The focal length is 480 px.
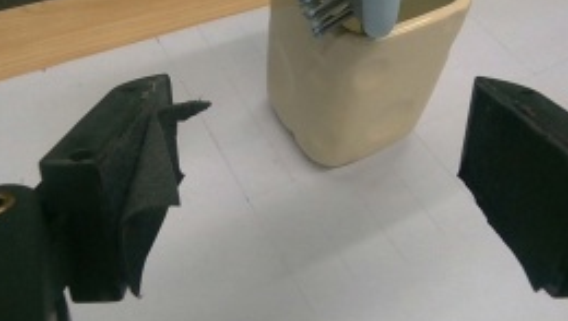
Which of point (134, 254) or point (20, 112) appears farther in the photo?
point (20, 112)

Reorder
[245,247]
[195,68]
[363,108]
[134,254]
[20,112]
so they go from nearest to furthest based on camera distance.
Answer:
[134,254] → [363,108] → [245,247] → [20,112] → [195,68]

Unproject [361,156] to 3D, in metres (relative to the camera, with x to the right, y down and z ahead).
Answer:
(0.047, -0.003, 0.288)

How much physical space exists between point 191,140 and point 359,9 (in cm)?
15.5

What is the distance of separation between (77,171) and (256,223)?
198mm

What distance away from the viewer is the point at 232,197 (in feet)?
0.907

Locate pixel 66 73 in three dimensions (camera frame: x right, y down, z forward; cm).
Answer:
(-14.6, -5.9, 32.1)

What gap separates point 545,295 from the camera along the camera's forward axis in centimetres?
25.5

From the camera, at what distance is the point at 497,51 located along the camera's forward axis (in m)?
0.363

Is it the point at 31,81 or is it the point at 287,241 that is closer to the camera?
the point at 287,241

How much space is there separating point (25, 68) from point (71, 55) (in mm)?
33

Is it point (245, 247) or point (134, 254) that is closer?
point (134, 254)

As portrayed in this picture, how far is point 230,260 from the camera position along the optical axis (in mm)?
255

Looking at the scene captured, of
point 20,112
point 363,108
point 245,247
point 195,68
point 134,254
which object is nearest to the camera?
point 134,254

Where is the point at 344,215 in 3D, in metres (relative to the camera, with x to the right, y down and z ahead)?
(0.035, 0.031, 0.275)

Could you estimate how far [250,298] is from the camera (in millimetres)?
245

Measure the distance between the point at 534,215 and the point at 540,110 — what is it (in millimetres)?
21

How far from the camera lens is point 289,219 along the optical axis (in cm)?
27.1

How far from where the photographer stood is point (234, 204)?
0.900 ft

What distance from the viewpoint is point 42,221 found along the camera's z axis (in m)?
0.072

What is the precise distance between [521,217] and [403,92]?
0.536 ft

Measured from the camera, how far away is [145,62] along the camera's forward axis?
332mm

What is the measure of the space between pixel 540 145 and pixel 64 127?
0.281 metres
